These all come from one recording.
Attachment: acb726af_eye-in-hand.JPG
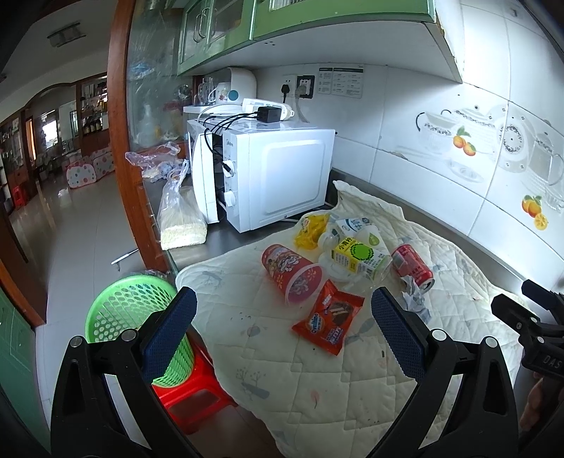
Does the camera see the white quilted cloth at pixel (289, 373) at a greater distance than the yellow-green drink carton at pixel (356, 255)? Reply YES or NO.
NO.
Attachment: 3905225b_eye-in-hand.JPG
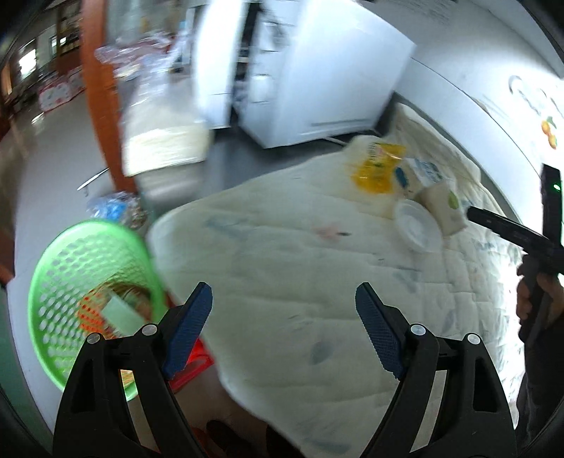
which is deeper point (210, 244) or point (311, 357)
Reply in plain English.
Checking point (210, 244) against point (311, 357), the farther from the camera turns out to be point (210, 244).
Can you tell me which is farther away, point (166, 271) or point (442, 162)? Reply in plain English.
Checking point (166, 271) against point (442, 162), the farther from the camera turns out to be point (442, 162).
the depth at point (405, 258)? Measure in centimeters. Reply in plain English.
The depth of point (405, 258) is 25.3 cm.
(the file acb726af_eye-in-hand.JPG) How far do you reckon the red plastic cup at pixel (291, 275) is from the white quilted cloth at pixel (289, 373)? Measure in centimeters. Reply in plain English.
Taking depth into account, the red plastic cup at pixel (291, 275) and the white quilted cloth at pixel (289, 373) are 15.5 cm apart.
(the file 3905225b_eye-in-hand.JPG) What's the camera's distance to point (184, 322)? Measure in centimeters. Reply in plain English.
The distance between the lens and point (184, 322) is 7.5 cm.
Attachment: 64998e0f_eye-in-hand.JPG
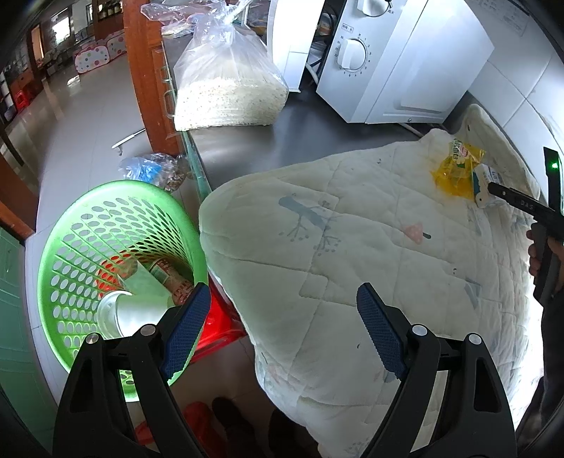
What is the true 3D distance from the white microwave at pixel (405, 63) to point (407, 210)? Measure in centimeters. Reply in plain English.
Measured in 3D, the distance from the white microwave at pixel (405, 63) to point (407, 210) is 16.7 cm.
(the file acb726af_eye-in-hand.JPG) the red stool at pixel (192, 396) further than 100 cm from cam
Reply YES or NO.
NO.
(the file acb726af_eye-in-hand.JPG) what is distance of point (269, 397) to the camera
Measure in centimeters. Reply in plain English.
Point (269, 397) lies at roughly 22.7 cm from the camera.
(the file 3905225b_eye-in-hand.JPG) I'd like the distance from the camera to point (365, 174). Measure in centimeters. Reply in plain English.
Point (365, 174) is at a depth of 29.3 cm.
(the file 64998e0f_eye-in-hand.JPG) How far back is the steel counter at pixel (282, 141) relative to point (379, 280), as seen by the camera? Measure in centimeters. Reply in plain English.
From the viewpoint, the steel counter at pixel (282, 141) is farther than point (379, 280) by approximately 5.7 cm.
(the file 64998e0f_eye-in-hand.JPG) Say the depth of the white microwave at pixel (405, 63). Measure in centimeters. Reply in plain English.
The estimated depth of the white microwave at pixel (405, 63) from the camera is 15.8 cm.
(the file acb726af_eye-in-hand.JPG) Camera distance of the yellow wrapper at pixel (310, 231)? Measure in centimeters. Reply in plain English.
From the lens, the yellow wrapper at pixel (310, 231) is about 47.9 cm away.
